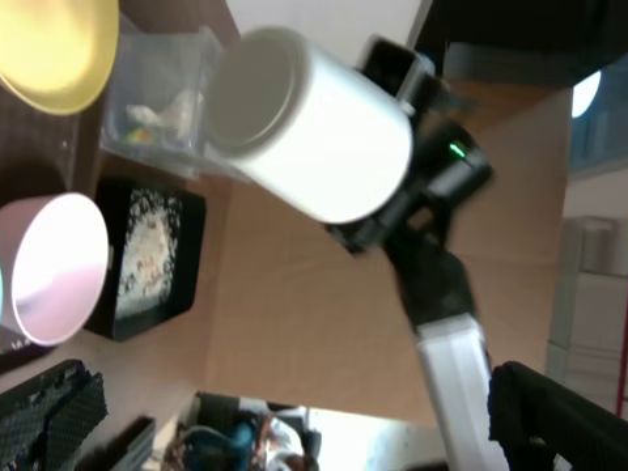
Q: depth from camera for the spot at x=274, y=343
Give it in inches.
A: 39.3 inches.
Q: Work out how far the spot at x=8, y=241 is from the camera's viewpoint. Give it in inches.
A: 10.8 inches.
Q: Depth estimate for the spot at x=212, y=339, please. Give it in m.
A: 1.000 metres.
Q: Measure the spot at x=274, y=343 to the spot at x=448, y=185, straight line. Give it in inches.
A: 28.9 inches.
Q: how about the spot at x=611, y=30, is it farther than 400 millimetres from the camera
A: Yep.
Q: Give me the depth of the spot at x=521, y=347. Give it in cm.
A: 98.1 centimetres.
